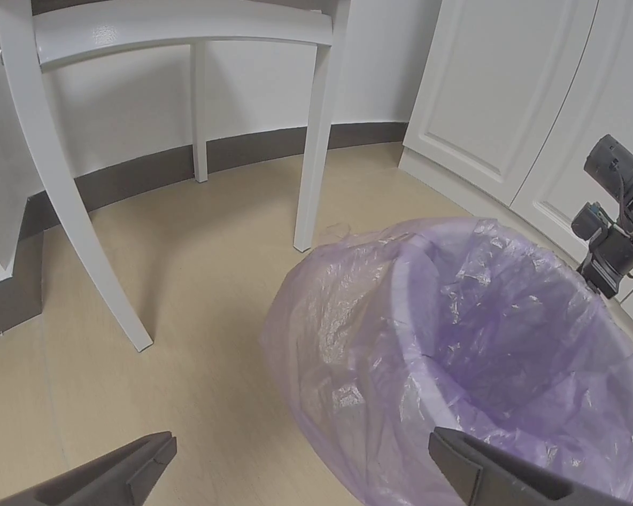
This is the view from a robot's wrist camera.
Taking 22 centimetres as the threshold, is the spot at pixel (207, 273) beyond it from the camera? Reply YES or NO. YES
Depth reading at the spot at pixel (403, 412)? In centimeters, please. 10.3
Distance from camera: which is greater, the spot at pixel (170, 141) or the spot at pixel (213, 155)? spot at pixel (213, 155)
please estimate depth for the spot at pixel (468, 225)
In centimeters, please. 21.1
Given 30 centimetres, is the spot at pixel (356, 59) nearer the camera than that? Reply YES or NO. NO
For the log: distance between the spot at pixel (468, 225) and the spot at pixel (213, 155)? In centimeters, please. 68.6
